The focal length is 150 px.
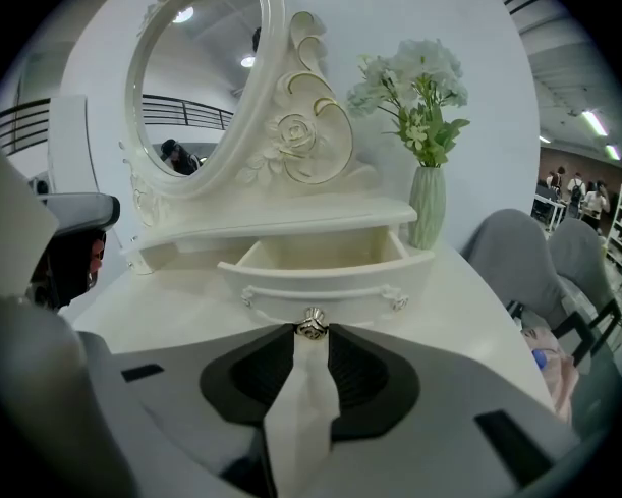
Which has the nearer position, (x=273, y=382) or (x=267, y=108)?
(x=273, y=382)

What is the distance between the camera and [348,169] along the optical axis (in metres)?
0.219

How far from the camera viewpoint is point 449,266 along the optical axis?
183 millimetres

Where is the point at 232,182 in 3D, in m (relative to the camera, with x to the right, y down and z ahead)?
(-0.151, -0.127, 0.264)

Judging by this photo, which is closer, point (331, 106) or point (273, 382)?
point (273, 382)

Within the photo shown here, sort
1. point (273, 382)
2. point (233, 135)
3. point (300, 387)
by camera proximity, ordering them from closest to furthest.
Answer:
point (273, 382), point (300, 387), point (233, 135)

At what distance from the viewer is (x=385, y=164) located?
8.26 inches

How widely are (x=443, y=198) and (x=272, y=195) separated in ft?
0.899

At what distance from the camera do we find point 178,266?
31.4 centimetres

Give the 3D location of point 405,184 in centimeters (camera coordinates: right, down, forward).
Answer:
(15.7, -10.5, 22.0)

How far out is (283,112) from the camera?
0.614 ft

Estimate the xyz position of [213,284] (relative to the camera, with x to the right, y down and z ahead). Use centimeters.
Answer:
(-17.0, 6.3, 23.9)

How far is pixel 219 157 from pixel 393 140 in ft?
0.962

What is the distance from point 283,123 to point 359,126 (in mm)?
114

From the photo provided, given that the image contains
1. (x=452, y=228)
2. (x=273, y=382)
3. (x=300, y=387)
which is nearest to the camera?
(x=273, y=382)

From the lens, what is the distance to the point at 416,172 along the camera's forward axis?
0.583ft

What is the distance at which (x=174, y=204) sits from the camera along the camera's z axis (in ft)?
0.996

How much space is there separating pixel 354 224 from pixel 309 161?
0.493 ft

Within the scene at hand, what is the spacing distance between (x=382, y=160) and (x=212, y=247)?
0.405 meters

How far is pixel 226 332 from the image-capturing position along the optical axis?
0.526ft

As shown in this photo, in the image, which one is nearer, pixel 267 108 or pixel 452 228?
pixel 267 108

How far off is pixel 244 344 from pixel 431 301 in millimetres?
190

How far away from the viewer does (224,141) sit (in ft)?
0.696
